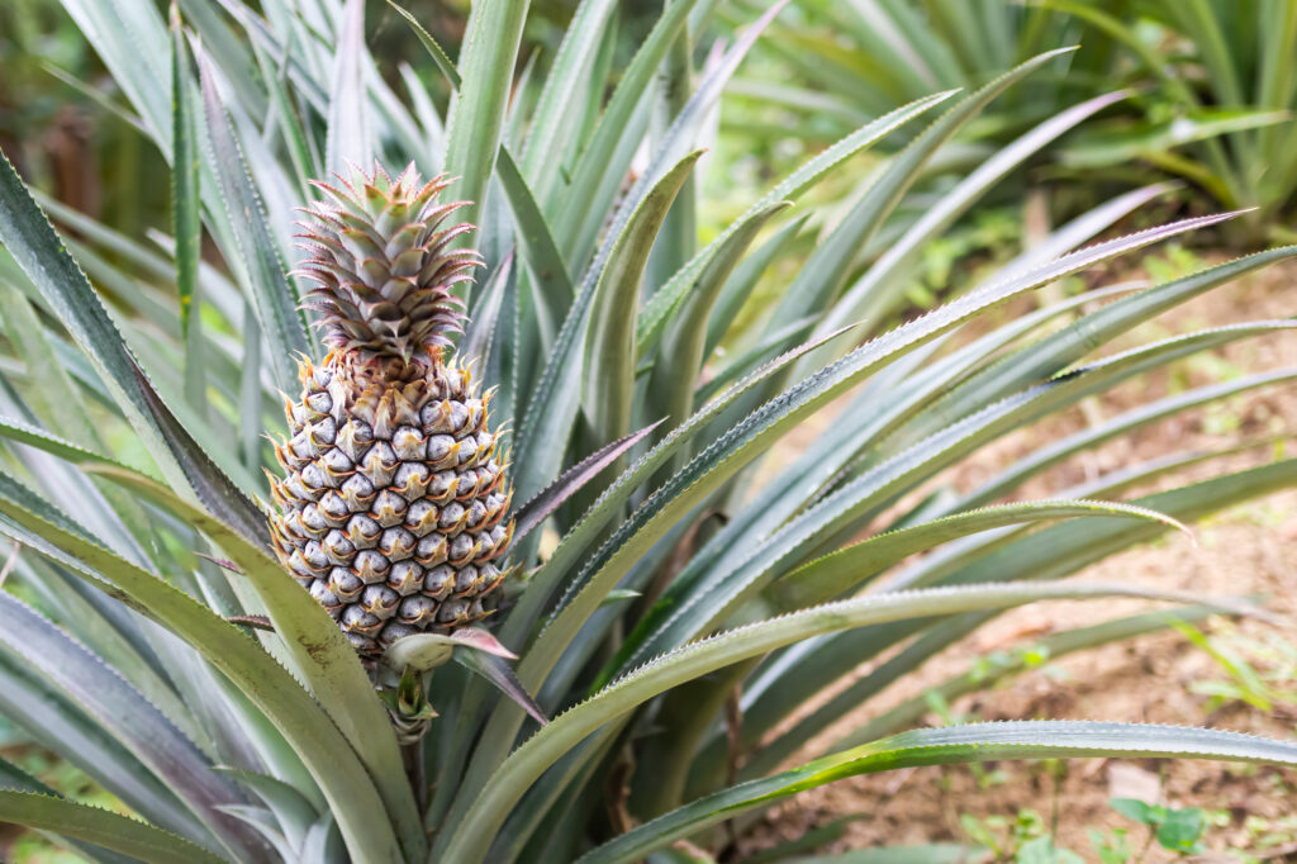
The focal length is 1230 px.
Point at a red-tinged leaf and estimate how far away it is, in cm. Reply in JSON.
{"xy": [502, 680], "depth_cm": 65.9}
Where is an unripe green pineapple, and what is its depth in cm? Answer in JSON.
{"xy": [390, 422], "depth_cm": 67.9}
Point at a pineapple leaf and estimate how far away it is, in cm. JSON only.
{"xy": [773, 428], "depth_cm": 63.9}
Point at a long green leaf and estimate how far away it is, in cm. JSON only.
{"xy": [709, 661], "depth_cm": 61.3}
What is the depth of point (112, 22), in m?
0.839
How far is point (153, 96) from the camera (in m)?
0.863
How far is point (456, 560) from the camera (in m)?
0.695
